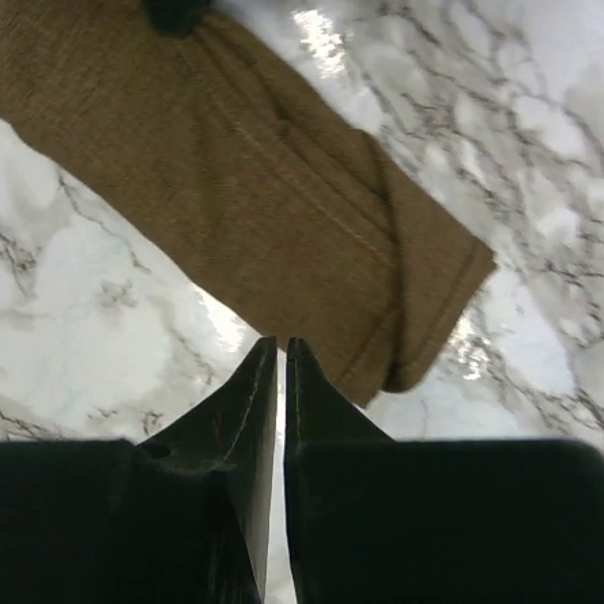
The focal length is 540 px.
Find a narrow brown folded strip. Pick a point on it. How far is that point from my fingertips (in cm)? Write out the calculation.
Where the fingertips would meet: at (282, 351), depth: about 14.9 cm
Narrow brown folded strip: at (221, 182), depth: about 20.4 cm
Forward = object depth - fingertip depth = 20.4 - 14.9 = 5.5 cm
Right of the fingertips: about -2.6 cm
Down from the fingertips: about -5.7 cm
Total distance = sqrt(forward^2 + right^2 + down^2) = sqrt(5.5^2 + (-2.6)^2 + (-5.7)^2) = 8.3 cm
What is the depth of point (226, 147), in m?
0.200
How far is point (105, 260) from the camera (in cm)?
22.6
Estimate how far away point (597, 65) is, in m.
0.202
